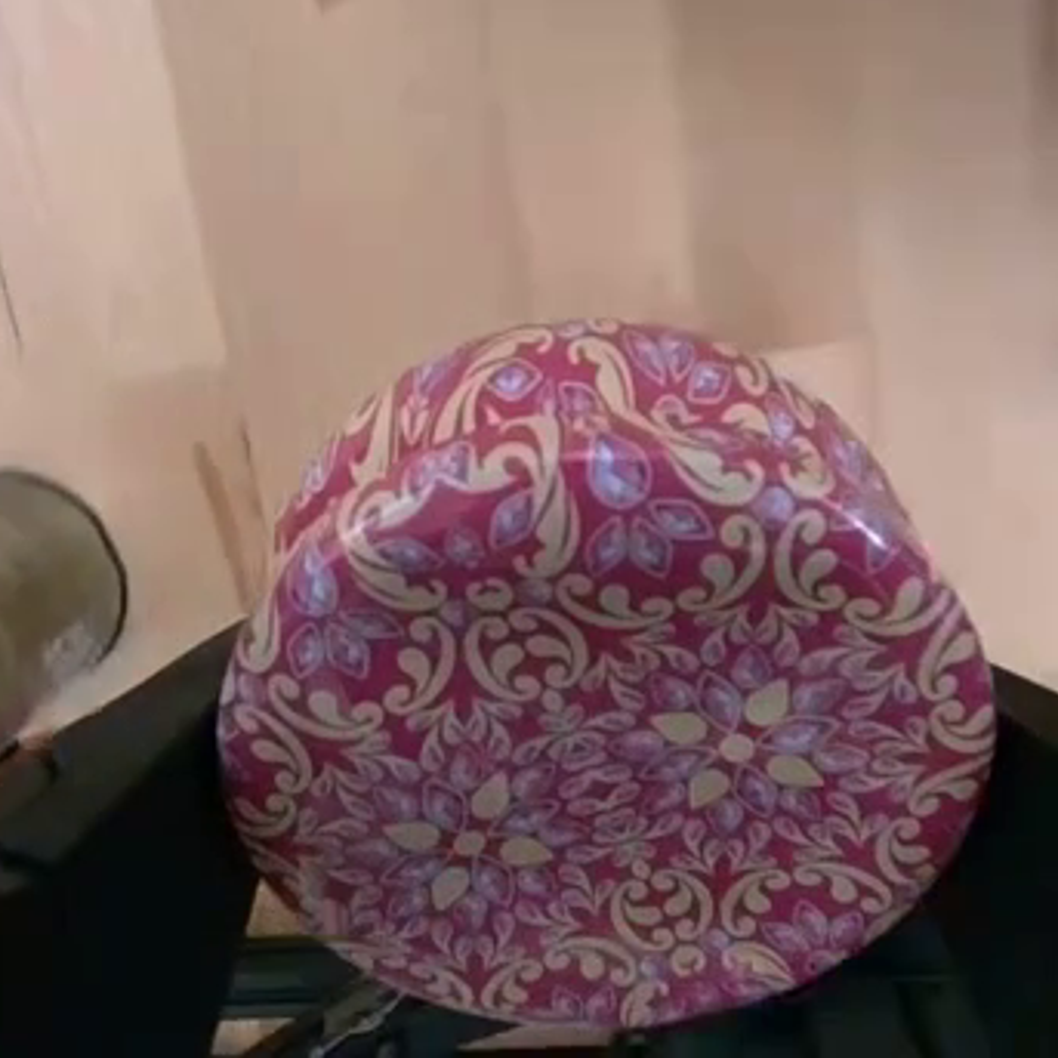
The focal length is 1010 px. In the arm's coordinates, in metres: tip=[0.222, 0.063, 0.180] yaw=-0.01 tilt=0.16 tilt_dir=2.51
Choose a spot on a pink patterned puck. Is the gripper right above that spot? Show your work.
Pink patterned puck: at (609, 673)
Where the gripper would land: (591, 669)
Offset right in the image: about 0.002 m
Offset up in the image: about 0.015 m
Image right, in the arm's axes = (cos(yaw), sin(yaw)) = (cos(-0.01), sin(-0.01)) = (1.000, -0.010)
Image up, in the arm's axes = (-sin(yaw), cos(yaw)) = (0.010, 1.000)
Move = offset right * image right + offset up * image up = 0.002 * (1.000, -0.010) + 0.015 * (0.010, 1.000) = (0.002, 0.015) m
Target = tip + move = (0.222, 0.063) + (0.002, 0.015) = (0.224, 0.078) m
Distance to move = sqrt(0.002^2 + 0.015^2) = 0.015 m
Lined up (within 0.02 m)? 0.015 < 0.02, so yes
